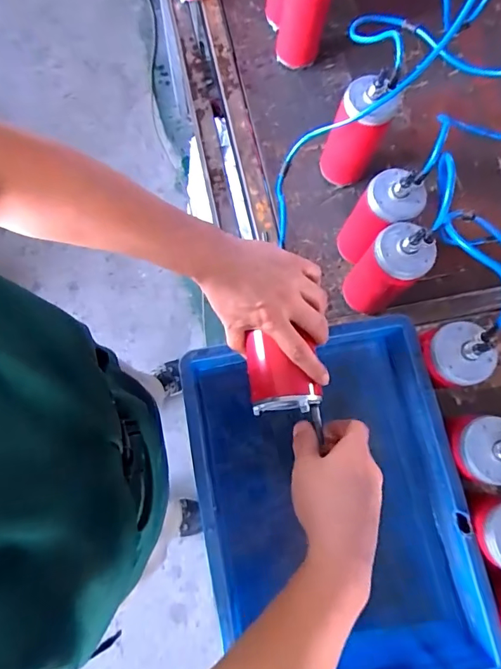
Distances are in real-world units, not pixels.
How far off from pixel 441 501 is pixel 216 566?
0.269 m

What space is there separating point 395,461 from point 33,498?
1.542 ft

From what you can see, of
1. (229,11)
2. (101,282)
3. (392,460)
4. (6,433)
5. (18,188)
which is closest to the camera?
(6,433)

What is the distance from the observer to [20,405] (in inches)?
11.66

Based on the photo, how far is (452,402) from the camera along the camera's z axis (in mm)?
691

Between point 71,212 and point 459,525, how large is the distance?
535 mm

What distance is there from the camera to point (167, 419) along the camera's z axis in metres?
1.329

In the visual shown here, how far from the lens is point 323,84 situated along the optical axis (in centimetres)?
78.8

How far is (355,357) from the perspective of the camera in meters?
0.645

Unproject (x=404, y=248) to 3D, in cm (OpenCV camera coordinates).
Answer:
(18.9, -10.7, 54.8)

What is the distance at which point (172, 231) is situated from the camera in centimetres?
41.8

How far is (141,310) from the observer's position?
1494 millimetres

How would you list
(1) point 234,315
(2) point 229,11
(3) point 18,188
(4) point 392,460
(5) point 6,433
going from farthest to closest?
(2) point 229,11 → (4) point 392,460 → (1) point 234,315 → (3) point 18,188 → (5) point 6,433

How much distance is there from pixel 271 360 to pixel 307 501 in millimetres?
156

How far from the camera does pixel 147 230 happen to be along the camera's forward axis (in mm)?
412

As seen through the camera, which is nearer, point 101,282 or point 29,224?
point 29,224

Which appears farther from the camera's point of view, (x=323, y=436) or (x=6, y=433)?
(x=323, y=436)

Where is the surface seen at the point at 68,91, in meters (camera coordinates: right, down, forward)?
(-0.704, -0.938, 1.611)

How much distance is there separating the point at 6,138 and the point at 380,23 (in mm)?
585

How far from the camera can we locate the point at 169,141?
161.1 cm

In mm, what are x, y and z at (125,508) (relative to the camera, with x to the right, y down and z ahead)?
(-120, 166, 421)

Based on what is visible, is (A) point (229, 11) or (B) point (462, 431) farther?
(A) point (229, 11)

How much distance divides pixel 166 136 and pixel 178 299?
633 millimetres
